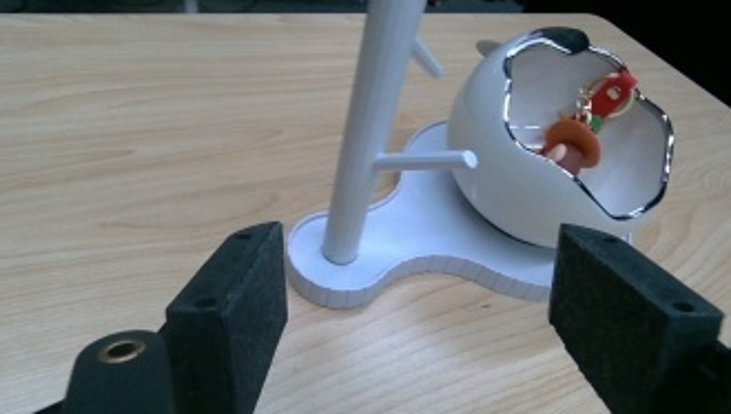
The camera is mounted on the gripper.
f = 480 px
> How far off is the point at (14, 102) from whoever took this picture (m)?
The camera is separated from the point at (14, 102) by 0.317 metres.
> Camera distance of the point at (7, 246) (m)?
The camera depth at the point at (7, 246) is 0.244 metres.
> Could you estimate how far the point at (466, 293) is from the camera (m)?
The distance from the camera to the point at (466, 293) is 0.282 metres.
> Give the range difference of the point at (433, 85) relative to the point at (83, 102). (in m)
The difference in camera distance, the point at (433, 85) minus the point at (83, 102), is 0.111 metres.
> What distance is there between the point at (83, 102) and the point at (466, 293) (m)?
The straight-line distance between the point at (83, 102) and the point at (466, 293) is 0.282 metres.
